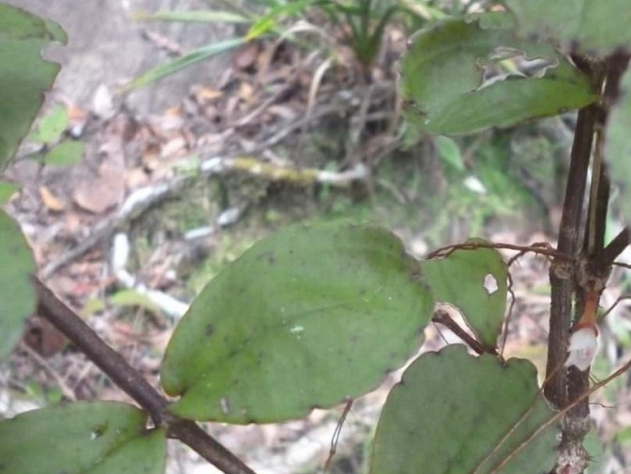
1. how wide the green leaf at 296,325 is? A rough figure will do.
~4 cm
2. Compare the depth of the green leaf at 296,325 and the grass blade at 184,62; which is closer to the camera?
The green leaf
